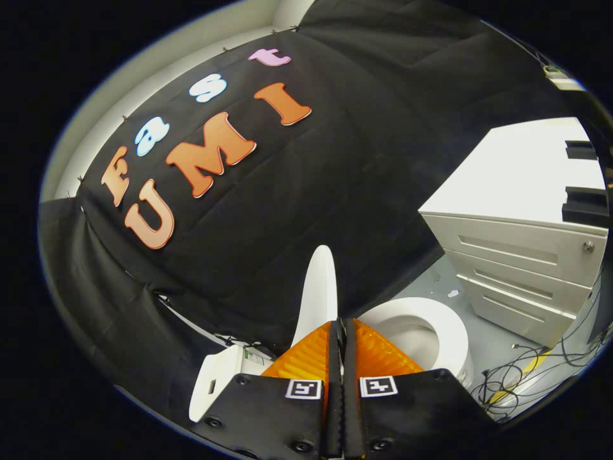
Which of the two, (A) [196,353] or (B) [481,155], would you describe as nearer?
(B) [481,155]

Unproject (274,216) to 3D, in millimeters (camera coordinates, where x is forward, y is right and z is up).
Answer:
(1007, -158, 76)

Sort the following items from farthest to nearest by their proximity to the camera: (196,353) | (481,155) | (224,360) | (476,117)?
(196,353) → (476,117) → (224,360) → (481,155)

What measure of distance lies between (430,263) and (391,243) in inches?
13.67

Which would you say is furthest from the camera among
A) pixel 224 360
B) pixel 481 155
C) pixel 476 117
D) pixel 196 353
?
pixel 196 353

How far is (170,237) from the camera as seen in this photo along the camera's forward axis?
96.5 cm

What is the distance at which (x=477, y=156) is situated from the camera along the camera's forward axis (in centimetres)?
39.9

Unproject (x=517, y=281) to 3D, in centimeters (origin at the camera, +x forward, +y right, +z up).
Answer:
(26.0, 44.3, -12.4)

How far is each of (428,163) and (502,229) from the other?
0.959m

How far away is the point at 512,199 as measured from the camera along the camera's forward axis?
0.225m

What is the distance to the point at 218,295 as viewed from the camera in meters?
1.093

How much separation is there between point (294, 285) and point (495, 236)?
101.2 cm

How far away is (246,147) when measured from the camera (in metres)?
0.916

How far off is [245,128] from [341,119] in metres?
0.484

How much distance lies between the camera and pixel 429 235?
1.138 meters

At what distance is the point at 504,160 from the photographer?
11.89 inches

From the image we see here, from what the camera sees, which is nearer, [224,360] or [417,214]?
[224,360]

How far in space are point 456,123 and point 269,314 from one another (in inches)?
66.65

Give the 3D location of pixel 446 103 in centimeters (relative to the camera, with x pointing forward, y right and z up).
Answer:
(72.4, 69.4, 80.5)

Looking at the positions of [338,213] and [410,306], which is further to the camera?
[338,213]

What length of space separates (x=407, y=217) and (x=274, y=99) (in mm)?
1053

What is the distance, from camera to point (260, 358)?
20.50 inches

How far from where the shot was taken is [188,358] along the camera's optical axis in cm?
79.4
